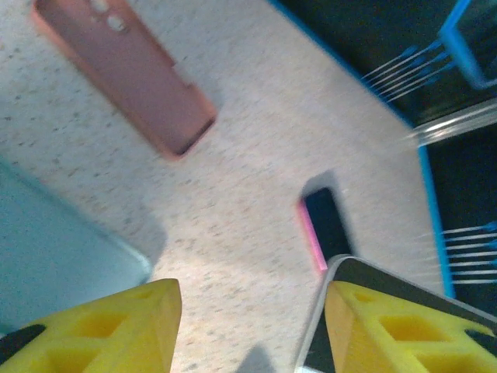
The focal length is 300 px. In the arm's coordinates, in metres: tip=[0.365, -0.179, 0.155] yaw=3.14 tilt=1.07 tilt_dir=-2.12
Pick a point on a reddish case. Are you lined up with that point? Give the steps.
Reddish case: pixel (106, 40)
Going straight down, the gripper lands at: (98, 299)
Error right in the picture ≈ -0.031 m (as if seen from straight overhead; perspective puts the point's pixel right of the landing spot)
Error up in the picture ≈ 0.194 m
Picture right, in the arm's axes = (cos(yaw), sin(yaw)) = (cos(3.14), sin(3.14)) = (-1.000, 0.002)
Picture up, in the arm's axes = (-sin(yaw), cos(yaw)) = (-0.002, -1.000)
Move = error right × picture right + error up × picture up = -0.031 × (-1.000, 0.002) + 0.194 × (-0.002, -1.000) = (0.031, -0.194) m
Target = tip + move = (0.365, -0.179) + (0.031, -0.194) = (0.396, -0.373) m
Distance to move = √(0.031² + (-0.194)²) = 0.196 m
Lined up (within 0.02 m)? 0.196 ≥ 0.02, so no
